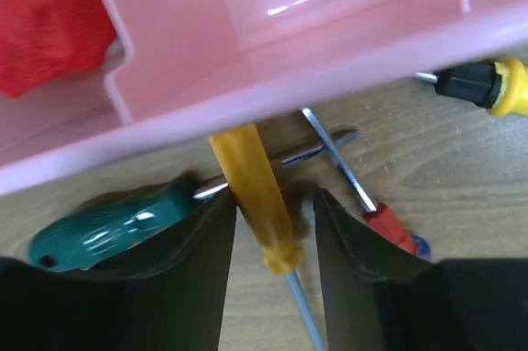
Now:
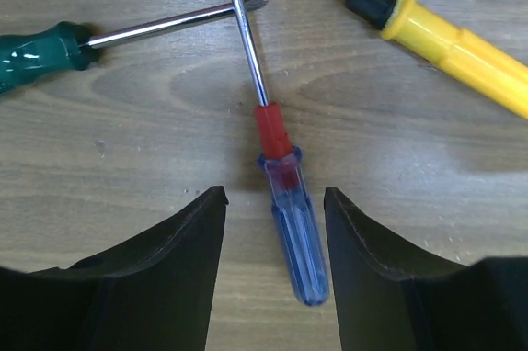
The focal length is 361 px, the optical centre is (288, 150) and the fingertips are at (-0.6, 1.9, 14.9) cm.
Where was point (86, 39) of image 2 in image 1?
[192, 193]
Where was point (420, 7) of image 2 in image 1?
out of view
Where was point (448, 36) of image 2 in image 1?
out of view
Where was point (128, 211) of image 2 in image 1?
[262, 320]
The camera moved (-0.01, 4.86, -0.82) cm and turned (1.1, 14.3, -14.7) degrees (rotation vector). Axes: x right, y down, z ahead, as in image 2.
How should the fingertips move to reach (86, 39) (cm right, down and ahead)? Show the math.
Same point in image 1: (192, 193)
Lens distortion: small
Without the rotation = (192, 193) rotated by (-1.1, -14.3, 14.7) degrees = (77, 164)
Parallax in y = 164 - 39 = 125 px
Pixels from centre = 164 - 150 = 14 px
Depth = (focal length * move down - pixels from centre * move ahead) / parallax = (361 * 4.86 - 14 * (-0.82)) / 125 = (1754.46 - (-11.48)) / 125 = 1765.94 / 125 = 14.1 cm
Right of the camera = (x - centre x) * depth / focal length = (86 - 288) * 14.1 / 361 = -7.9 cm
Down from the camera = (y - centre y) * depth / focal length = (39 - 150) * 14.1 / 361 = -4.3 cm
From the fingertips = (right, down, depth) - fingertips = (-7.9, -4.3, 14.1) - (-0.6, 1.9, 14.9) = (-7.3, -6.2, -0.8) cm
Between the fingers? no
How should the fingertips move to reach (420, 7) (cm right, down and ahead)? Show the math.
Same point in image 1: out of view, so can't triangulate
Depth: about 13.4 cm
Right of the camera = (x - centre x) * depth / focal length = (420 - 288) * 13.4 / 361 = 4.9 cm
Down from the camera = (y - centre y) * depth / focal length = (7 - 150) * 13.4 / 361 = -5.3 cm
From the fingertips = (right, down, depth) - fingertips = (4.9, -5.3, 13.4) - (-0.6, 1.9, 14.9) = (5.5, -7.2, -1.5) cm
Between the fingers? no
